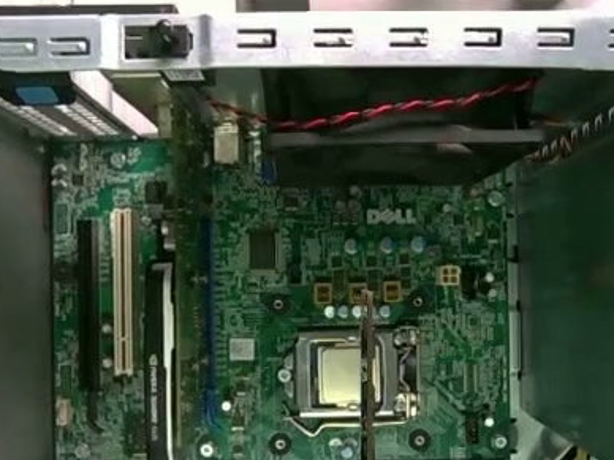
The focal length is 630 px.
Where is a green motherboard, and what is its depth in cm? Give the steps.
Location: (263, 264)
Edges: (55, 355), (504, 353)
Span in pixels = sqrt((504 - 55)^2 + (355 - 353)^2) = 449 px
Actual span: about 24.1 cm
Distance from the camera = focal length * actual span / span in pixels = 630 * 24.1 / 449 = 33.8 cm
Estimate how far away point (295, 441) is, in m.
0.34
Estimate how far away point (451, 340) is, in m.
0.34
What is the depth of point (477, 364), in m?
0.34
